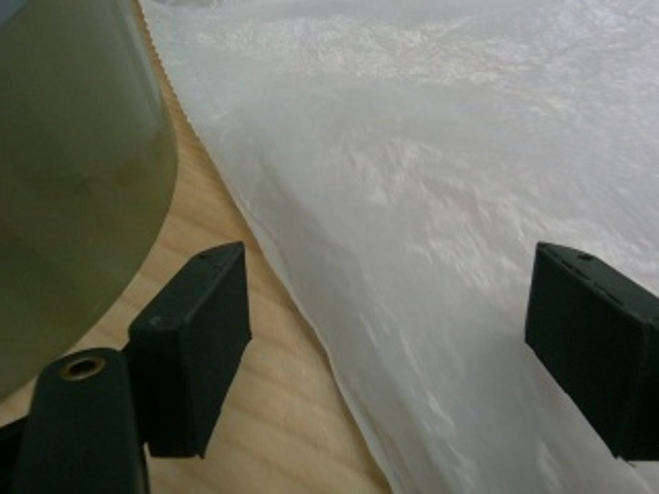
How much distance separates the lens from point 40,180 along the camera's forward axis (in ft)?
0.302

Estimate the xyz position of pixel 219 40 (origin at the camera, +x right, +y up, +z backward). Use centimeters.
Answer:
(-4.5, 8.5, -18.5)

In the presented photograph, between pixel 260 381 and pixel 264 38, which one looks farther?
pixel 264 38

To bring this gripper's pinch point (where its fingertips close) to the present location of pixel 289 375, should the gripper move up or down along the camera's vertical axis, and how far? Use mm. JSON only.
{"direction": "down", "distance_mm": 23}

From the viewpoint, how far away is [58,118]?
0.092 metres

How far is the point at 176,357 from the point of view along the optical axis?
67mm

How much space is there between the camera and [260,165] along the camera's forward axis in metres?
0.148

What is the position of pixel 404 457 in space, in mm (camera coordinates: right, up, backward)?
(17, -47, -99)

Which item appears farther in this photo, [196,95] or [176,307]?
[196,95]

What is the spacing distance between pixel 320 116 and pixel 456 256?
7.1 centimetres

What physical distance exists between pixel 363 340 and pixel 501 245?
0.048 meters

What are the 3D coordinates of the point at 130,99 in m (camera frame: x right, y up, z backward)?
(-0.050, 0.037, -0.115)

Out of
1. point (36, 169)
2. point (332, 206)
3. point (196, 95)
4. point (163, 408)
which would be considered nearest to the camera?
point (163, 408)

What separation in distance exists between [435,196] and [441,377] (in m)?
0.055

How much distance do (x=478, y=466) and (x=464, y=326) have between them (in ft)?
0.107

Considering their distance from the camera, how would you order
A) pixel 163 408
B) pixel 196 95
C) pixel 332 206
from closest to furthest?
pixel 163 408 < pixel 332 206 < pixel 196 95

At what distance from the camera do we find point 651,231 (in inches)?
4.84

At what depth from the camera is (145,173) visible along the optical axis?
0.414 feet

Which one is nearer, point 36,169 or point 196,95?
point 36,169

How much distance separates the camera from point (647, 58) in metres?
0.162

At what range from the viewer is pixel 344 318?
0.386 ft

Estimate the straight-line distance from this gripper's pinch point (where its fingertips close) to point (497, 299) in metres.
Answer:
0.032

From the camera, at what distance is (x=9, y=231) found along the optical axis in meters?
0.090

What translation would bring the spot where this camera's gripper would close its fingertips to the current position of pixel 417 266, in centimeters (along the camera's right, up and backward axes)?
(1.1, 0.3, -1.2)

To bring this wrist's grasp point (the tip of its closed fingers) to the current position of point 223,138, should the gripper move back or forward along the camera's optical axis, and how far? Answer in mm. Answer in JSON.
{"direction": "forward", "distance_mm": 44}

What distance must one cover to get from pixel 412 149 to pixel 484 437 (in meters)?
0.090
